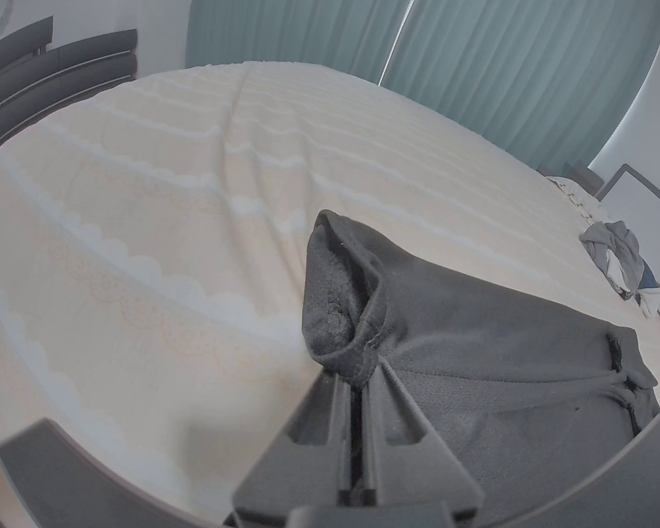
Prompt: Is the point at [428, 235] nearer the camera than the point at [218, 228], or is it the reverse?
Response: the point at [218, 228]

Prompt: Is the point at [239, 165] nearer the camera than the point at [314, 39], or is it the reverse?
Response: the point at [239, 165]

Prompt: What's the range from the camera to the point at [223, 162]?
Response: 17.6cm

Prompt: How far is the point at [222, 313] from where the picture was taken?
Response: 10.7cm

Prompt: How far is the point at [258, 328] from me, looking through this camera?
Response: 10.8cm

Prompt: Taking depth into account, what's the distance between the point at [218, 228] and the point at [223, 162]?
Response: 8.1cm

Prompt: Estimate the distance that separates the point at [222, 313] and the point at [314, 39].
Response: 172.0cm

